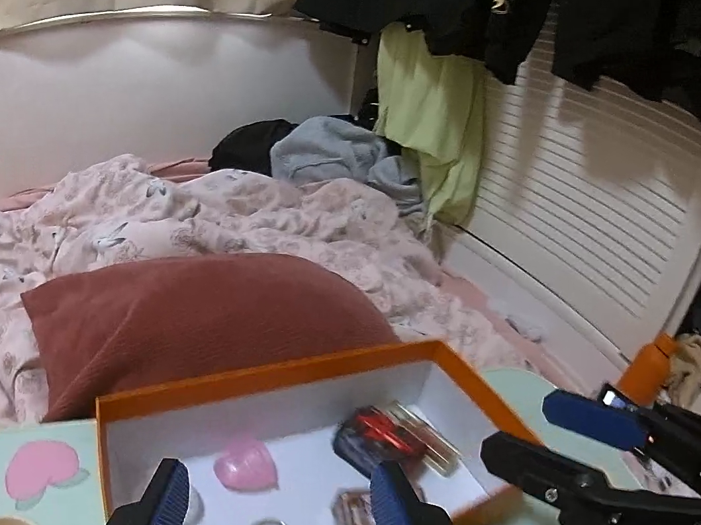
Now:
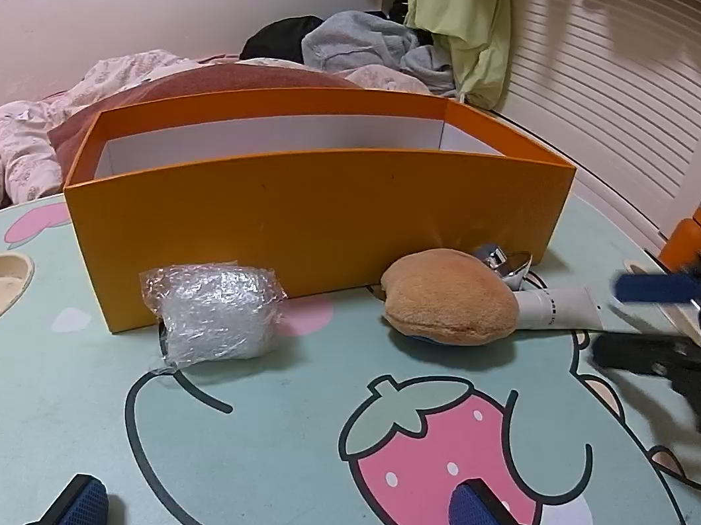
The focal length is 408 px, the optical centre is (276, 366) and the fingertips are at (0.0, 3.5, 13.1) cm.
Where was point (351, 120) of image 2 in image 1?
[340, 383]
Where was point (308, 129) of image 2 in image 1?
[301, 400]
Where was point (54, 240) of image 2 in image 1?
[62, 508]
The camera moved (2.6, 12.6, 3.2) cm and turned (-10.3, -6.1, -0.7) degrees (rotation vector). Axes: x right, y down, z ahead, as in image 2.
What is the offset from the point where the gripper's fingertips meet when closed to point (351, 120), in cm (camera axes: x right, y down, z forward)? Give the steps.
Same point in image 1: (340, 383)
Lens distortion: too large to triangulate
Depth by eye ≈ 23.2 cm
Right of the camera ≈ 4.9 cm
Down from the camera ≈ -16.3 cm
From the fingertips = (right, down, depth) − fingertips = (4.9, -16.3, 23.2) − (0.0, 3.5, 13.1) = (4.9, -19.8, 10.1) cm
Between the fingers? no
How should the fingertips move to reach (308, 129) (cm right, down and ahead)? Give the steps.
Same point in image 1: (301, 400)
Lens distortion: too large to triangulate
Depth by eye ≈ 23.1 cm
Right of the camera ≈ 2.1 cm
Down from the camera ≈ -15.3 cm
From the fingertips = (right, down, depth) − fingertips = (2.1, -15.3, 23.1) − (0.0, 3.5, 13.1) = (2.1, -18.8, 10.0) cm
Between the fingers? no
